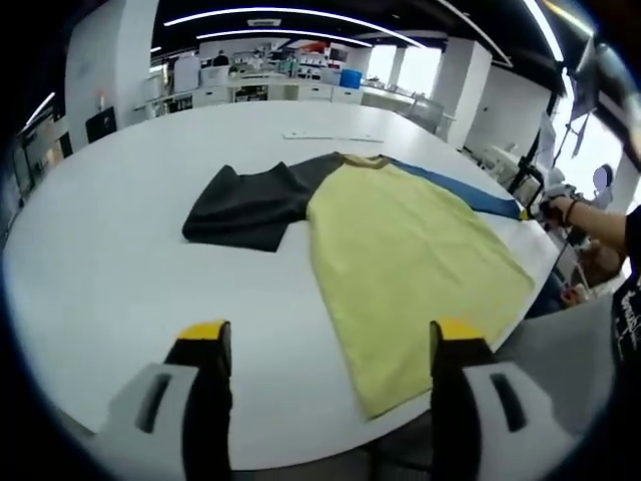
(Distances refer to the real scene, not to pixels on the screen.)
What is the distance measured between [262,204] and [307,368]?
21.2cm

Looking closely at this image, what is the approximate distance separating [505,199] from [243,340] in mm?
722

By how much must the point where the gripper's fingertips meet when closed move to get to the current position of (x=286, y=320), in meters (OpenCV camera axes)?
(-0.037, 0.028, 0.059)

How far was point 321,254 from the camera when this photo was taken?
0.245 meters

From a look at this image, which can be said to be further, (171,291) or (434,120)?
(434,120)

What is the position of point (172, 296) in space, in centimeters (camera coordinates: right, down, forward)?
(-16.5, 6.3, 17.1)

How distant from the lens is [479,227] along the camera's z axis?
12.98 inches

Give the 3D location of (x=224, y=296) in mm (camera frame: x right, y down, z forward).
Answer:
(-105, 60, 188)

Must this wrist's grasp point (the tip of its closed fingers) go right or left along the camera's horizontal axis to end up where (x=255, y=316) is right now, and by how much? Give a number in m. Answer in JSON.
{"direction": "left", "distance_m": 0.067}

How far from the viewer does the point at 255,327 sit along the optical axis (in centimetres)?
17.2

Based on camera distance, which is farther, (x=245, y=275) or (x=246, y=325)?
(x=245, y=275)

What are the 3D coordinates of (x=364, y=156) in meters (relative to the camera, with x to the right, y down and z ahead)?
(0.082, -0.187, 0.470)

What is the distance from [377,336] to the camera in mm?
181

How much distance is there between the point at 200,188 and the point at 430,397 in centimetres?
42.5

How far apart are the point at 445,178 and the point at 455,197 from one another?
103 mm

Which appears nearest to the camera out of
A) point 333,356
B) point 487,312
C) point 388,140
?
point 333,356

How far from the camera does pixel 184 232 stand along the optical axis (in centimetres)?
22.5

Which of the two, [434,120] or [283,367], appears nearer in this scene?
[283,367]

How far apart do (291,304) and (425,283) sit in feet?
0.514

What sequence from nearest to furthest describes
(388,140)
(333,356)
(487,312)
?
(333,356), (487,312), (388,140)

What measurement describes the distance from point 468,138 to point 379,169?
16.194ft

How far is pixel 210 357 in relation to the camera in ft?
0.223

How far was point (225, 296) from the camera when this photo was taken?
0.616 feet

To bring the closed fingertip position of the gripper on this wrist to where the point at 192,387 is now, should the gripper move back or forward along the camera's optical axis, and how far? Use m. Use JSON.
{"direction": "back", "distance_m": 0.076}

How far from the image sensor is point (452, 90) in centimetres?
285.0

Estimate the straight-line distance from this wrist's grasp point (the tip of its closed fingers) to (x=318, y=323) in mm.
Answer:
71

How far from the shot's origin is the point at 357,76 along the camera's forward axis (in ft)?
6.787
